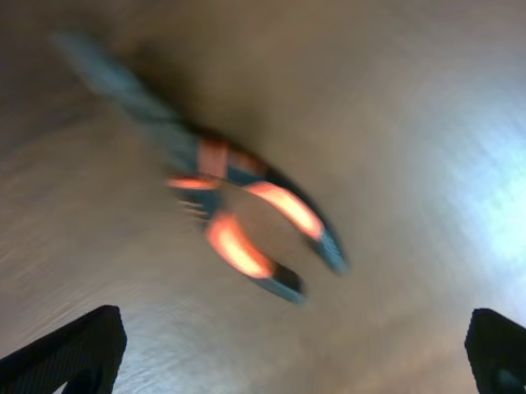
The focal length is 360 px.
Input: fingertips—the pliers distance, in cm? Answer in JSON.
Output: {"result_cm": 9.6}
